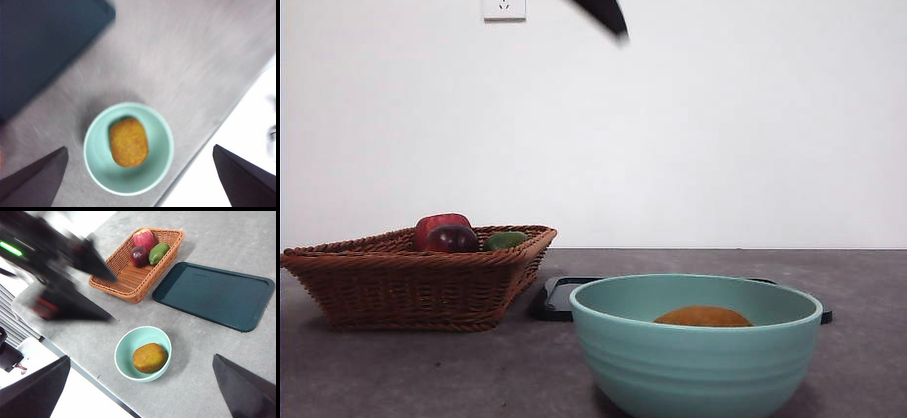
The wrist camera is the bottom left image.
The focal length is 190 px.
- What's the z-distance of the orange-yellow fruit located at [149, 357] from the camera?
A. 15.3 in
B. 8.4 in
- A
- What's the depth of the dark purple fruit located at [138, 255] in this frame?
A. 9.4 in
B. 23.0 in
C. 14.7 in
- B
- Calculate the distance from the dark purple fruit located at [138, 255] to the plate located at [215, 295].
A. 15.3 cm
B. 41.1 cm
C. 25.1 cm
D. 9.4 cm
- C
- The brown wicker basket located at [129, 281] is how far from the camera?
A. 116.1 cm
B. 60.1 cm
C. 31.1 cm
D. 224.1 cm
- B
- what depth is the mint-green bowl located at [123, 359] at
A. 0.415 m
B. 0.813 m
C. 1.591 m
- A
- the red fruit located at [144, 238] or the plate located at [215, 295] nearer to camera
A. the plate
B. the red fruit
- A
